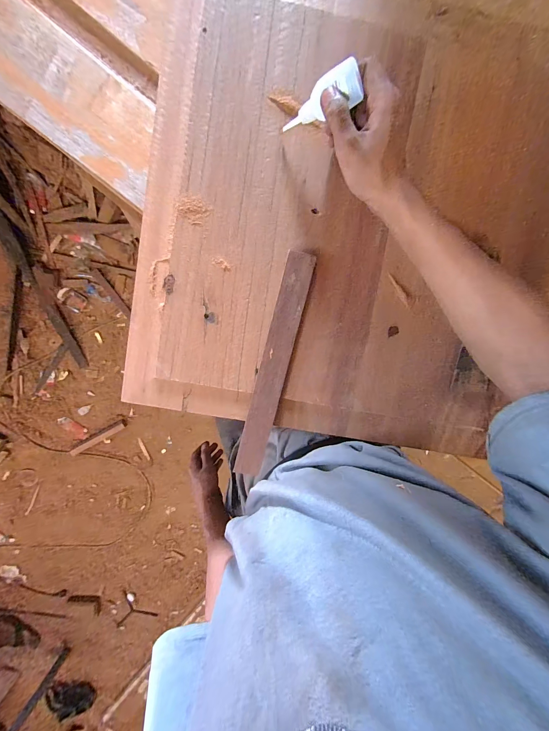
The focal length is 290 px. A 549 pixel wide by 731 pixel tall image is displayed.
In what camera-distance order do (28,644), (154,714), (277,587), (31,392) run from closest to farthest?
(277,587), (154,714), (31,392), (28,644)

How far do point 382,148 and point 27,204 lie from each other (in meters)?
1.55

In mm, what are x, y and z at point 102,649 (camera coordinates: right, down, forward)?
(-1058, 1742, 1809)

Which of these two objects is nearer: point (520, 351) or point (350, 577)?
point (350, 577)

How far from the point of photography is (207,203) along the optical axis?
1.129ft

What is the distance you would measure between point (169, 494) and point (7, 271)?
4.191 ft

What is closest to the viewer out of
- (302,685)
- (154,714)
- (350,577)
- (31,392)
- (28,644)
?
(302,685)

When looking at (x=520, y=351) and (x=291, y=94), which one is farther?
(x=291, y=94)

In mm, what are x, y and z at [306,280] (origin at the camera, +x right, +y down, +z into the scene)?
(39, -101, 351)

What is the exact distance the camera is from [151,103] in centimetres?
34.9

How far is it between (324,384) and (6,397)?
1731mm

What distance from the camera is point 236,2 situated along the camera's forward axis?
1.049 feet

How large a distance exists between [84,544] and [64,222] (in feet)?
5.54

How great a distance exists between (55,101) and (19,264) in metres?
1.24

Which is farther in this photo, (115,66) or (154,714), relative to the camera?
(115,66)

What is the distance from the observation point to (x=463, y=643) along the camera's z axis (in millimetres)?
165

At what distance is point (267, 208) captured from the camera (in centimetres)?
34.8

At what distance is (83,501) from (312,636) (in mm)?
1832

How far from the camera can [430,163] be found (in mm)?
344

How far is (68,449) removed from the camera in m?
1.52

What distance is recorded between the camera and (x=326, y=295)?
0.36m

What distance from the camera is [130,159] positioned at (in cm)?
35.4

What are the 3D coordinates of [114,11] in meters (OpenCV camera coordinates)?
(-0.185, -0.410, 0.341)
